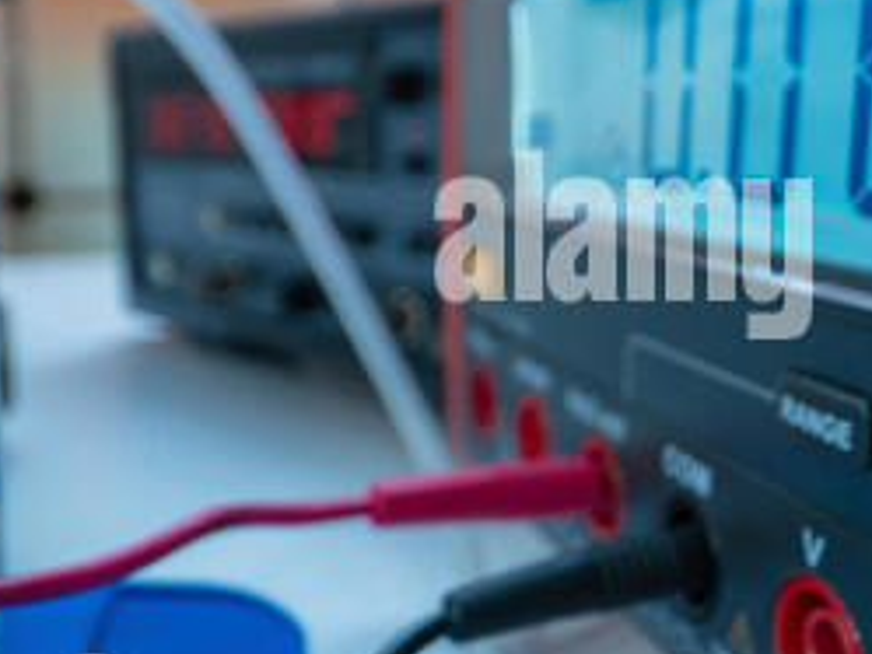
the black input jack seen at x=709, y=585 longest visible dimension (inches)	0.5
